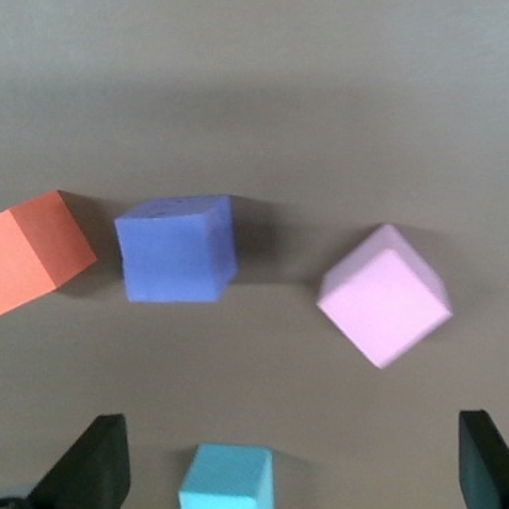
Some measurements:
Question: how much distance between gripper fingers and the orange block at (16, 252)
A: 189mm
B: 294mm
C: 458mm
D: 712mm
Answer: B: 294mm

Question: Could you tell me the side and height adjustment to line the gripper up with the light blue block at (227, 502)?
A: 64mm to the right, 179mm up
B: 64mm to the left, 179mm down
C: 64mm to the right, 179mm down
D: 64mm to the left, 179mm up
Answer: B: 64mm to the left, 179mm down

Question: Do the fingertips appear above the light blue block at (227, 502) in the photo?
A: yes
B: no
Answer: A: yes

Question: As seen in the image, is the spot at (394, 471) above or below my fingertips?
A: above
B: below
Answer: B: below

